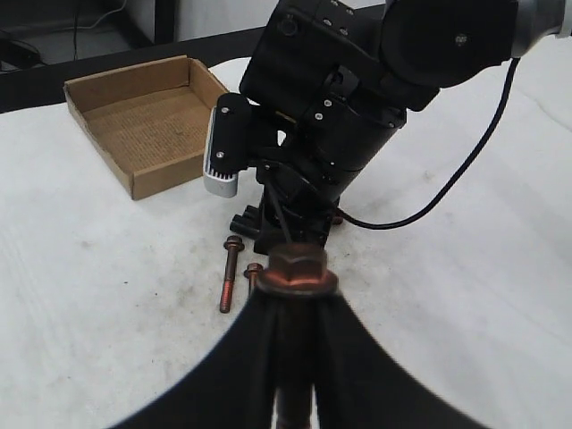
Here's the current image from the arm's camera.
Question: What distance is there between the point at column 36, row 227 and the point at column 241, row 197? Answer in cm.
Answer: approximately 19.6 cm

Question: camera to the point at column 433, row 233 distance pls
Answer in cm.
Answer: approximately 51.5 cm

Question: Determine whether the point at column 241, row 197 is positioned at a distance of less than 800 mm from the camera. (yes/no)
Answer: yes

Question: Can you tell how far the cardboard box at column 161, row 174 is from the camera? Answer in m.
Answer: approximately 0.438 m

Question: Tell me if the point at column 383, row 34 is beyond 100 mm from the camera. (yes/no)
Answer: yes

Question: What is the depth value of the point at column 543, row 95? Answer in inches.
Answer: approximately 28.2 in

